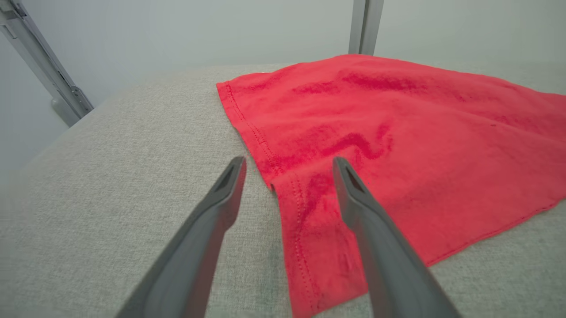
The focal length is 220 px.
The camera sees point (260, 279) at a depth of 13.7 centimetres.
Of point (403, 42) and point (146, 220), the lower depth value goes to point (146, 220).
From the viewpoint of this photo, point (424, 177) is 16.6 centimetres away.
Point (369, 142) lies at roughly 19.4 centimetres from the camera.
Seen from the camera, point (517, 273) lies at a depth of 12.5 centimetres.
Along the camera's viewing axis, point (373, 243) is 6.7 centimetres out.
